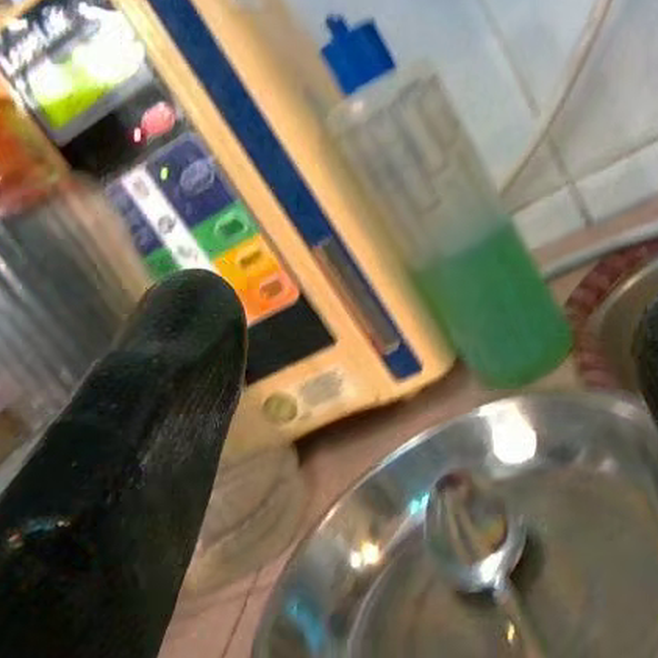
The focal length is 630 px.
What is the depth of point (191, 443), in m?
0.079
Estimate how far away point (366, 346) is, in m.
0.343
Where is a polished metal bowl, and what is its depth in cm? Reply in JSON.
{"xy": [610, 579], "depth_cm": 20.2}
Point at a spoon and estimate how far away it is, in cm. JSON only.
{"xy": [475, 538], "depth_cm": 23.8}
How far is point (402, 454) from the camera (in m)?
0.282
